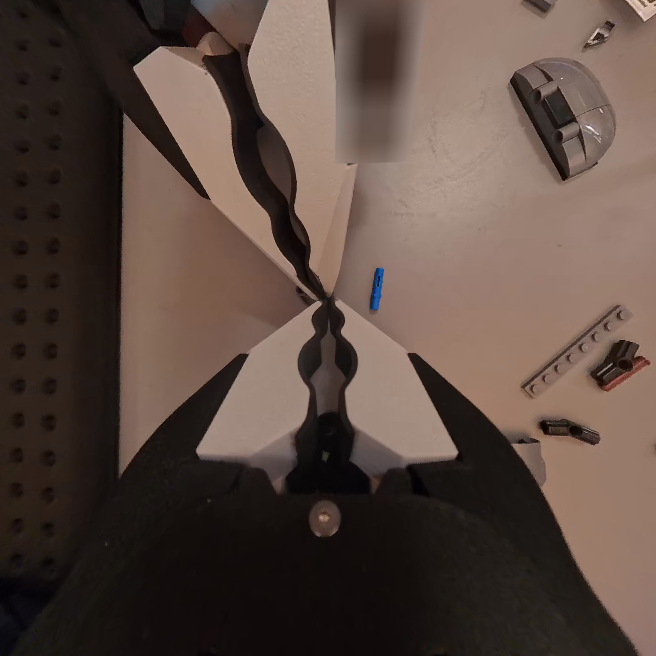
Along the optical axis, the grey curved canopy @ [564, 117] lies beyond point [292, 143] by 49 millimeters.
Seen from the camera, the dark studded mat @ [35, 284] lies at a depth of 172 millimeters.
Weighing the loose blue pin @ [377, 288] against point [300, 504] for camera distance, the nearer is point [300, 504].
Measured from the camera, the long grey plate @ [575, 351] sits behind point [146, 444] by 78 millimeters.
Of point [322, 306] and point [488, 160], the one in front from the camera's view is point [322, 306].
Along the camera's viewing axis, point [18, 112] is 175 millimeters out.
